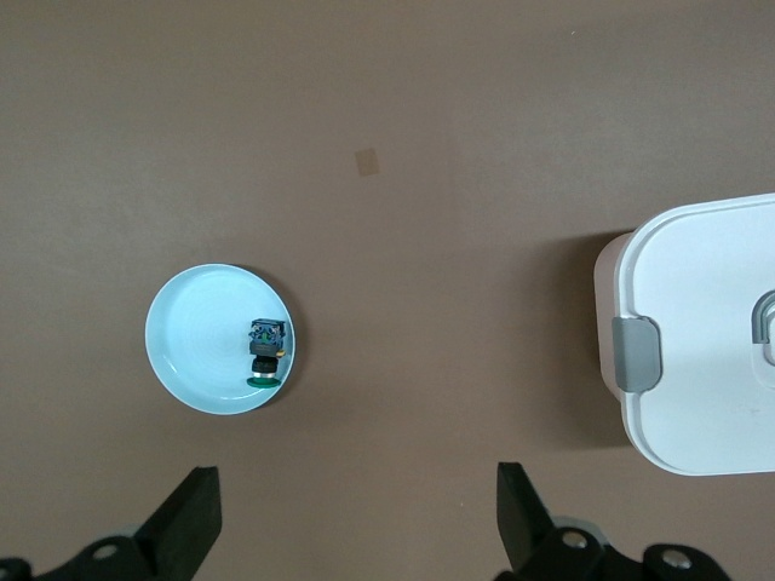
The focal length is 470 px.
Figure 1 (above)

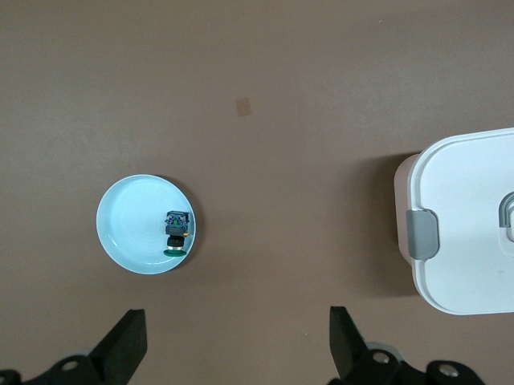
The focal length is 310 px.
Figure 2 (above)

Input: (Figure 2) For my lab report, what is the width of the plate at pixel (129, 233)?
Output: 18.6 centimetres
